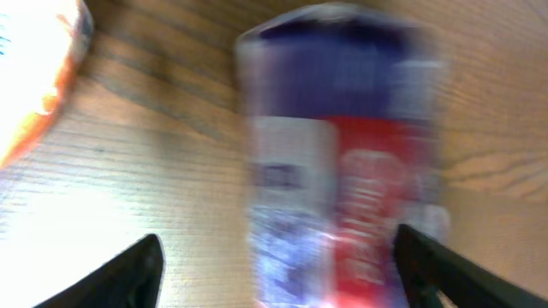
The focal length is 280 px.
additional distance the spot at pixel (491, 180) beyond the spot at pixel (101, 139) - 6.2in.
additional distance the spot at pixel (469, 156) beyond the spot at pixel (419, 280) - 8.0in.
